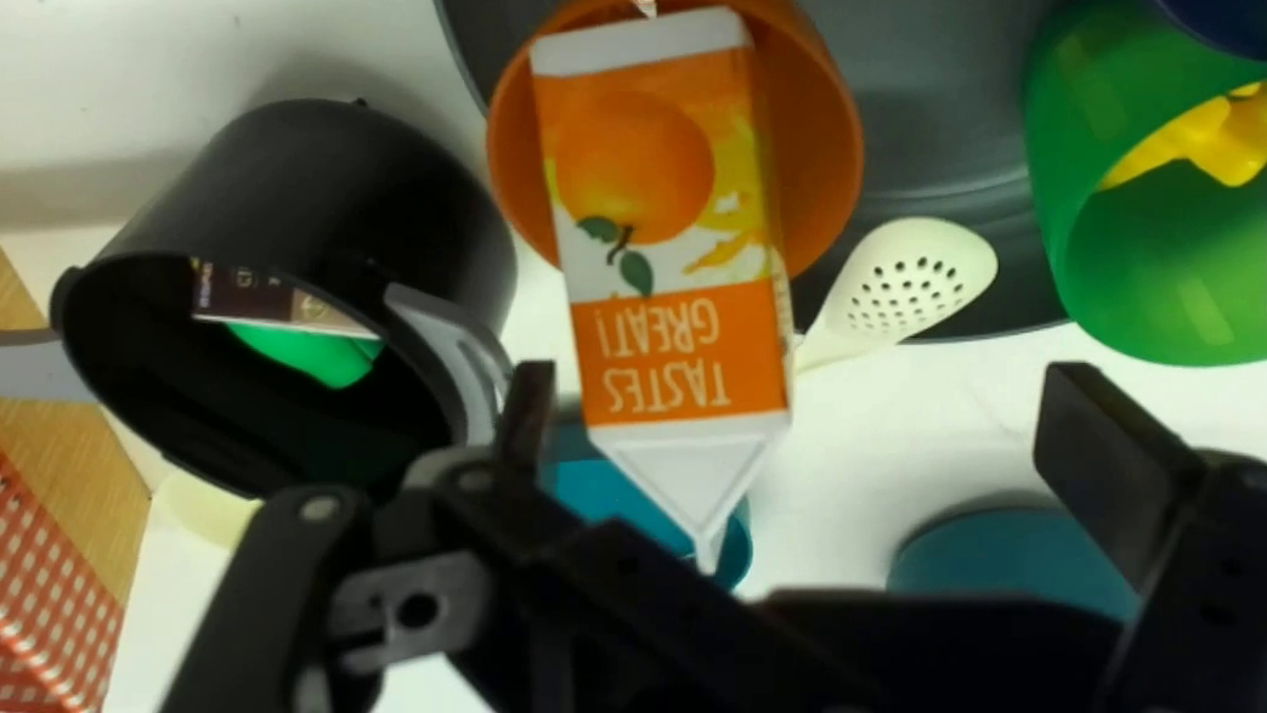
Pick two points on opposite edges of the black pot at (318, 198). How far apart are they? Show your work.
True size ≈ 13.3 cm
Opposite edges: (164, 452), (468, 172)
Apparent size = √((468 - 164)² + (452 - 172)²) = 413 px
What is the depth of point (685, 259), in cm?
16.7
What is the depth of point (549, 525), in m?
0.102
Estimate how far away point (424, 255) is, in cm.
24.5
